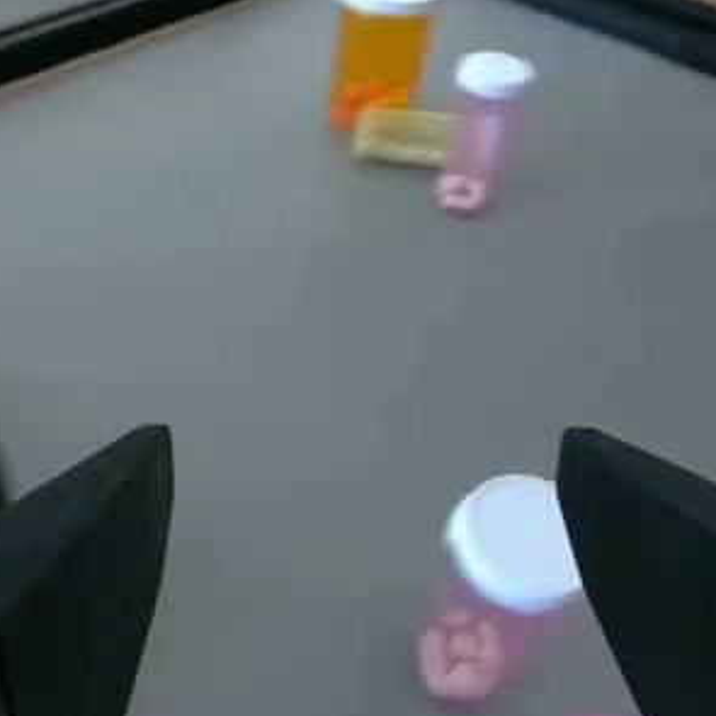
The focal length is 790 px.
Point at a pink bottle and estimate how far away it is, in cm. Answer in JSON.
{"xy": [510, 583], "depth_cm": 13.9}
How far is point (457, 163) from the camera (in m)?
0.320
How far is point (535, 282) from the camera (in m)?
0.297
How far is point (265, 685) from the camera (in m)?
0.183
